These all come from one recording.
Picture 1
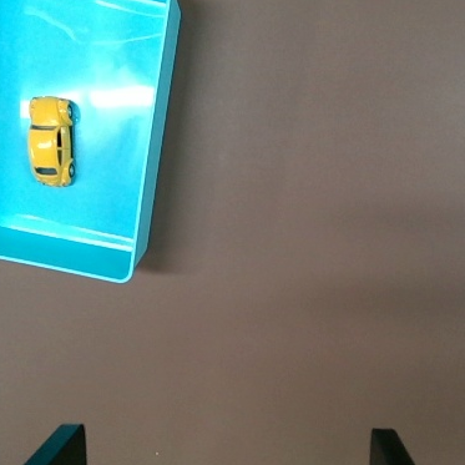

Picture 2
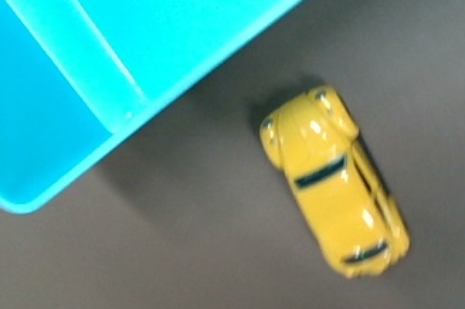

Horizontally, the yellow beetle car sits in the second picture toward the right.
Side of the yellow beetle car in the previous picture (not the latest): left.
